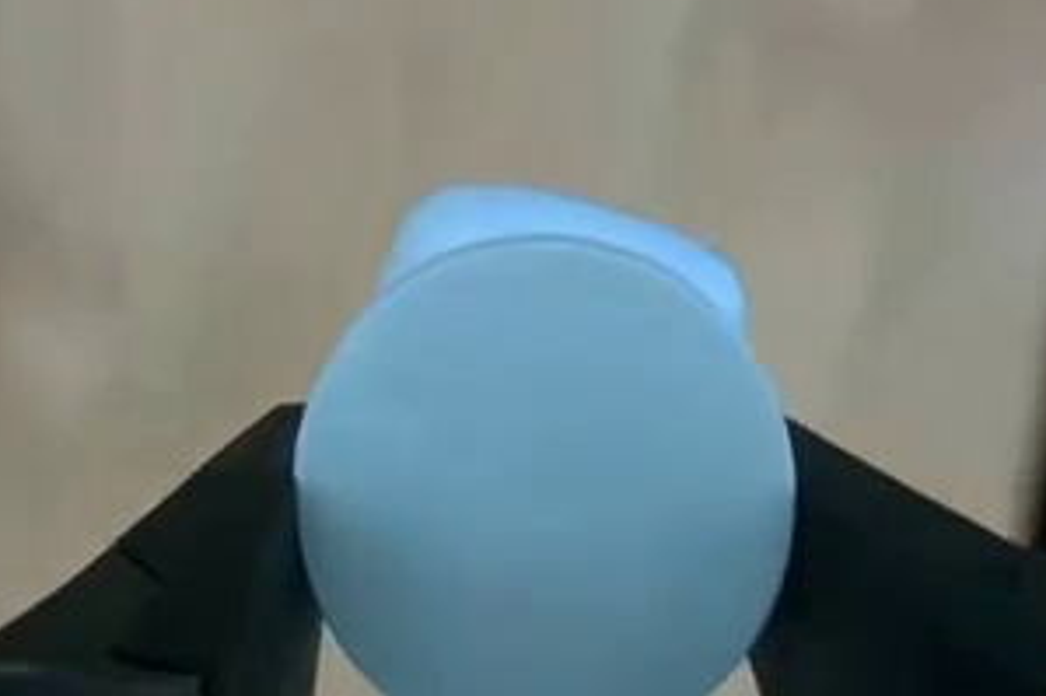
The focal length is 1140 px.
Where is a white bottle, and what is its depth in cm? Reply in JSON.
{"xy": [540, 442], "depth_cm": 8.8}
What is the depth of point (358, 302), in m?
0.215
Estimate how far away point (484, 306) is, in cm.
8.9
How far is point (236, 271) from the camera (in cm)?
21.1
